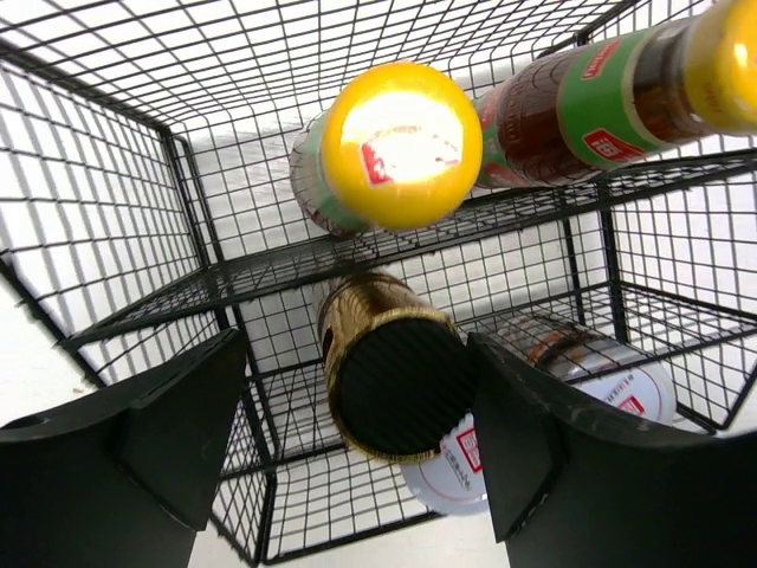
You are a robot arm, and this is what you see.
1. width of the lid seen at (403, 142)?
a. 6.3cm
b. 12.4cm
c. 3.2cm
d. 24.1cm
c
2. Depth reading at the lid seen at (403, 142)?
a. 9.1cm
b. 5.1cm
a
